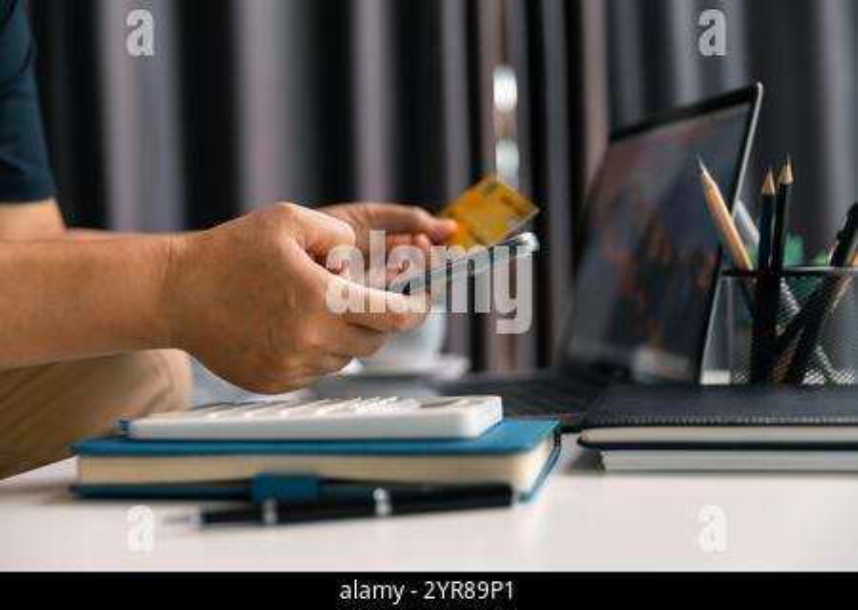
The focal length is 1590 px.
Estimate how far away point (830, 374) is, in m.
0.885
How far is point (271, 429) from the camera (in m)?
0.707
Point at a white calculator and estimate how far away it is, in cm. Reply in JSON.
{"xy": [323, 420], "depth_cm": 70.3}
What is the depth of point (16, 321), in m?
0.791
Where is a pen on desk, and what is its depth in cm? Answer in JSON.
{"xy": [365, 504], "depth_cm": 67.3}
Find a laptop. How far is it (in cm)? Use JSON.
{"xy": [639, 264], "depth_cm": 118.0}
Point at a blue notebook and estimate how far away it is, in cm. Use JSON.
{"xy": [313, 458], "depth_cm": 68.8}
